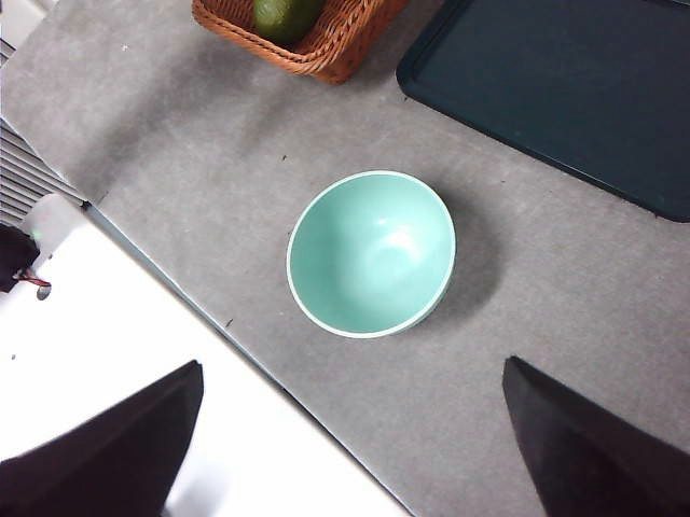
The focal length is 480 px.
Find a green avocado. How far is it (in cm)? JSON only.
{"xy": [284, 22], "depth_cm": 45.6}
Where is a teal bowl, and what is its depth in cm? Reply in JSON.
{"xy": [372, 242], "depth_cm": 38.8}
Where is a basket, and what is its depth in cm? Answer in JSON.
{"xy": [329, 54], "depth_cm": 39.9}
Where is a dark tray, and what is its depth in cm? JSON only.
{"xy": [578, 83], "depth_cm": 37.6}
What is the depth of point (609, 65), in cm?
37.2
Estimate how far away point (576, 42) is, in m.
0.39
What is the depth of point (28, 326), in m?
0.50
